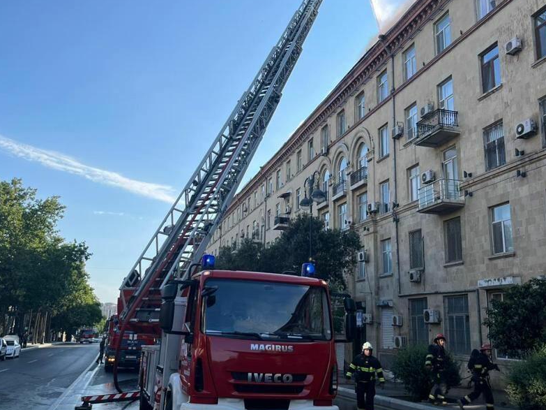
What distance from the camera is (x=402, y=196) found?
81.5ft

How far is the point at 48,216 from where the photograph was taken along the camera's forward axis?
174ft

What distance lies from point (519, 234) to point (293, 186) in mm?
23995

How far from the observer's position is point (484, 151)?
1963cm

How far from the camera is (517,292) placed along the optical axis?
1451 centimetres

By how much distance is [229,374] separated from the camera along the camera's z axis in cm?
636

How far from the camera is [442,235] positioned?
21.6m

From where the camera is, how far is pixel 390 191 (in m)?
26.1

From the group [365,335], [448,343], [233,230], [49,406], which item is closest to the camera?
[49,406]

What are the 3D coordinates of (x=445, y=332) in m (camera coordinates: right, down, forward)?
(6.77, 4.99, 20.75)

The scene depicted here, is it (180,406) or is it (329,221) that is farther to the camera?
(329,221)

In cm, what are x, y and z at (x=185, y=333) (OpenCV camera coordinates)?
(-114, 167, 695)

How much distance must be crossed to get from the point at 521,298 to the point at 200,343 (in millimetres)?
10960

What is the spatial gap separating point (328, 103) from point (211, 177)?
1917 cm

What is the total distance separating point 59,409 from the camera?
474 inches

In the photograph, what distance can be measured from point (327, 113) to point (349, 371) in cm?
2466

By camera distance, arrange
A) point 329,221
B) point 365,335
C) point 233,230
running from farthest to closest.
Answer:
point 233,230 → point 329,221 → point 365,335

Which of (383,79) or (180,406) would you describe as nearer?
(180,406)

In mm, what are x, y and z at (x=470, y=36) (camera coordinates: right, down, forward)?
(7899, -6728, 20960)

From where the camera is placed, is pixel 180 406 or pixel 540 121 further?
pixel 540 121

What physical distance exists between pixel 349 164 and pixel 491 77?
11.9 m

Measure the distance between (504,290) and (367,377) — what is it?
8.33 metres

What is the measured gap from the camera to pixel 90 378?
66.5ft
